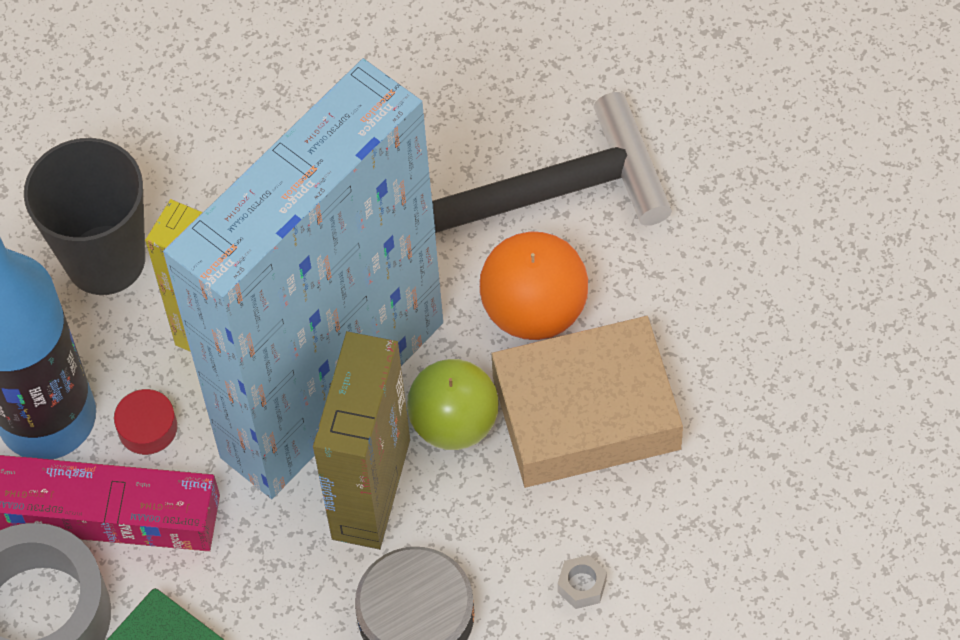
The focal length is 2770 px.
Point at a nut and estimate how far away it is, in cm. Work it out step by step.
Position in the image: (585, 568)
Edge pixels: (574, 607), (589, 555)
Size in pixels = sqrt((589 - 574)**2 + (607 - 555)**2) = 54 px
Actual size ~ 4.0 cm
Depth = focal length * actual size / size in pixels = 2770 * 4.0 / 54 = 205.2 cm
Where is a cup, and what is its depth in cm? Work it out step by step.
Position in the image: (87, 206)
Edge pixels: (81, 138), (86, 291)
Size in pixels = sqrt((86 - 81)**2 + (291 - 138)**2) = 153 px
Actual size ~ 12.3 cm
Depth = focal length * actual size / size in pixels = 2770 * 12.3 / 153 = 222.7 cm
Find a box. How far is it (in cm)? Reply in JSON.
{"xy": [362, 440], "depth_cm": 190.2}
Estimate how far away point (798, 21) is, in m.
2.245
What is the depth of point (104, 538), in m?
2.045
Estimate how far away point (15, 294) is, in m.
1.899
